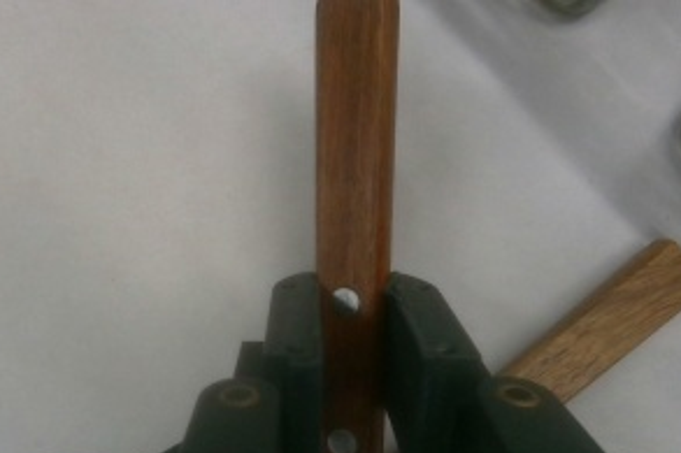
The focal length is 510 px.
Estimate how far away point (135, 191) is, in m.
0.132
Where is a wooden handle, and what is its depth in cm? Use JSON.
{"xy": [345, 219], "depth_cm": 8.3}
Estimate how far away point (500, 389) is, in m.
0.068
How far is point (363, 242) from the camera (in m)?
0.083
